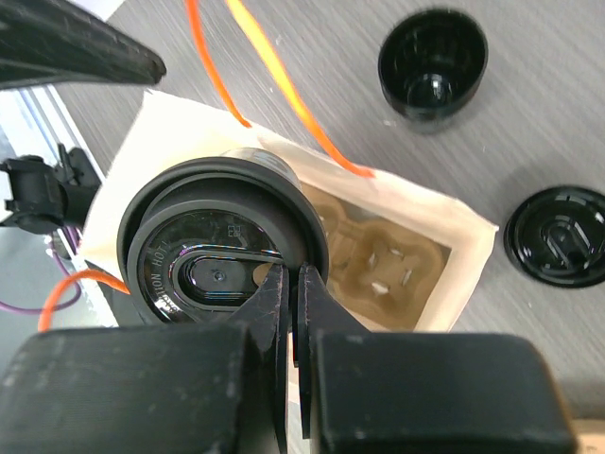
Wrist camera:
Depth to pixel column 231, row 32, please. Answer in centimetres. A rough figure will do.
51
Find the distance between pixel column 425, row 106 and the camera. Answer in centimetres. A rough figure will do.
40
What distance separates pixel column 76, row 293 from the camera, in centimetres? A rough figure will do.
58
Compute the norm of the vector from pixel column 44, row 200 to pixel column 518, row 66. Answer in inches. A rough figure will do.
23
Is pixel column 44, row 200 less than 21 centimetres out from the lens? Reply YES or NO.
NO
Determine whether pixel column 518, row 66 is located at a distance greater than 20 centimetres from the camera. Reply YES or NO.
YES
